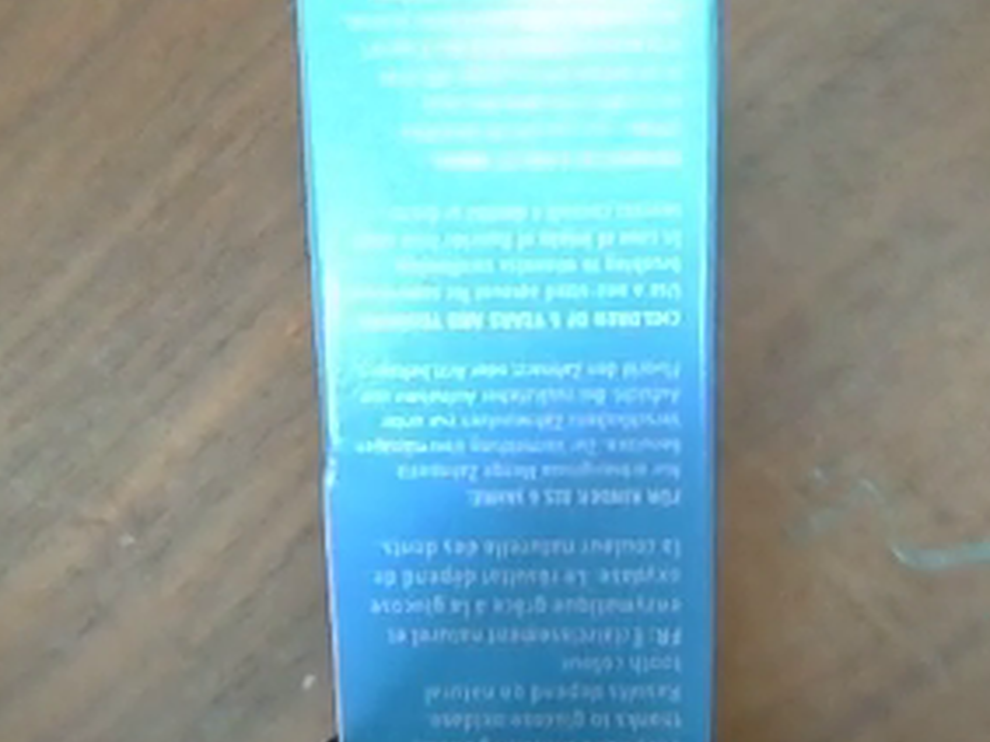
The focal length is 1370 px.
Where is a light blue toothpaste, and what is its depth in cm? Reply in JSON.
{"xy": [505, 365], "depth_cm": 11.2}
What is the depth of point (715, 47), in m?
0.11
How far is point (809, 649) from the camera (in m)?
0.18
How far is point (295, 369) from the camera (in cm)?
17.7
